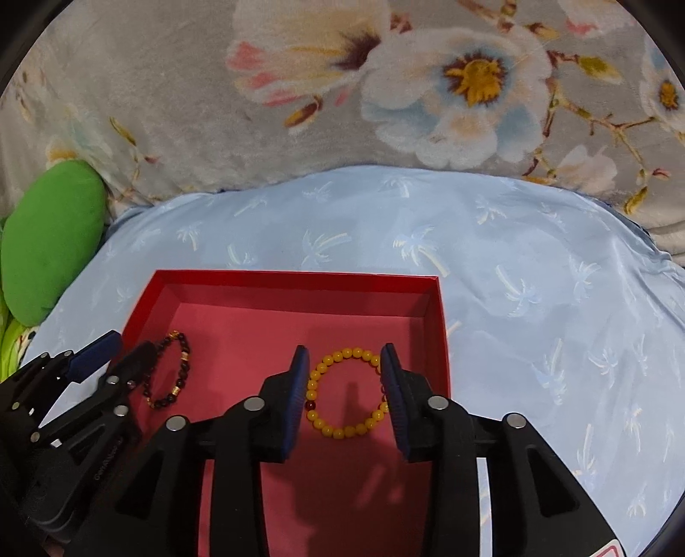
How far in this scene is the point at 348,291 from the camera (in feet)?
0.61

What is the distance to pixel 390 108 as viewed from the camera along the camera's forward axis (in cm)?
24.0

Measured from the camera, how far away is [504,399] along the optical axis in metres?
0.15

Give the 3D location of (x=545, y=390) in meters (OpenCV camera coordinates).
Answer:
(0.154, 0.078, 0.148)

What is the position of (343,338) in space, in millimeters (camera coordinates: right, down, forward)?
(0, 37, 197)

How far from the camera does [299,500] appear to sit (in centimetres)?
12.5

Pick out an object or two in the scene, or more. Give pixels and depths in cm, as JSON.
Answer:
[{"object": "blue cloth", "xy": [534, 266], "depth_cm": 19.7}]

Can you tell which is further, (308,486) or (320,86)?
(320,86)

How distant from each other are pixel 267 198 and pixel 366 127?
0.14 m

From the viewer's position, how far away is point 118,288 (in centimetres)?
24.8

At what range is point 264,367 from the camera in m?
0.19

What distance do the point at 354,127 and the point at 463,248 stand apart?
18.7 cm

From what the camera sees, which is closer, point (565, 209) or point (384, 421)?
point (384, 421)

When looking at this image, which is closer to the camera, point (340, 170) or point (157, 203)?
point (340, 170)

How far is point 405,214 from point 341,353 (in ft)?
0.46

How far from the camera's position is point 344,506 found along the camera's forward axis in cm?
12.2

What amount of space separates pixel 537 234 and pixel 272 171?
33.8 cm

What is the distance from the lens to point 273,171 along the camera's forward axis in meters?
0.34
